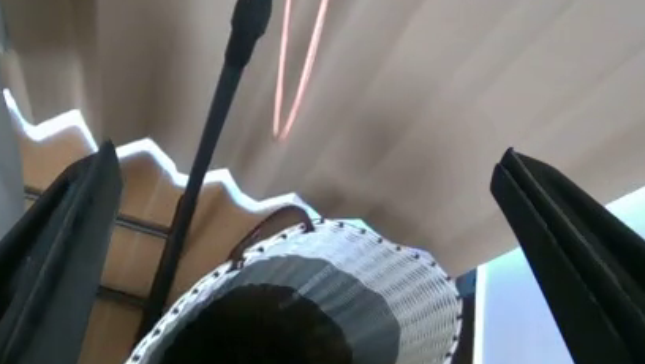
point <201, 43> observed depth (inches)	34.2
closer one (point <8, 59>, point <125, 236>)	point <8, 59>
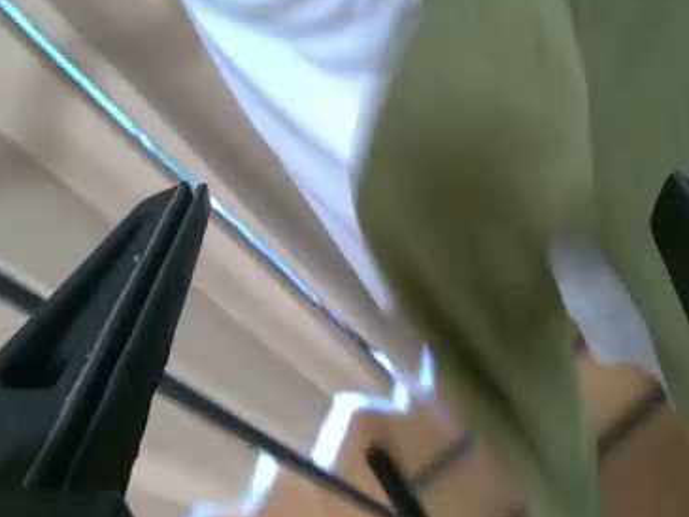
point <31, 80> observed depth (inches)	23.5
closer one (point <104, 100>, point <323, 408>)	point <104, 100>
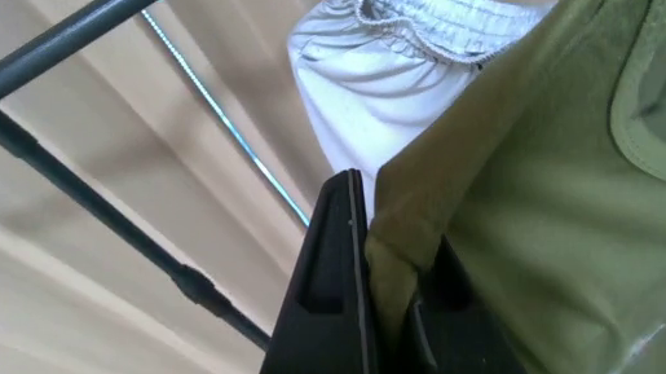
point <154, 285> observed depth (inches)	33.2
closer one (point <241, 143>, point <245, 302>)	point <241, 143>
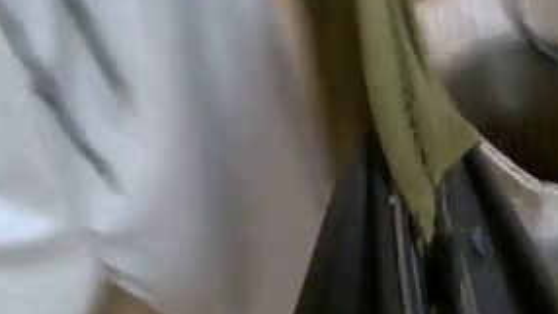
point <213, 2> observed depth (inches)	16.6
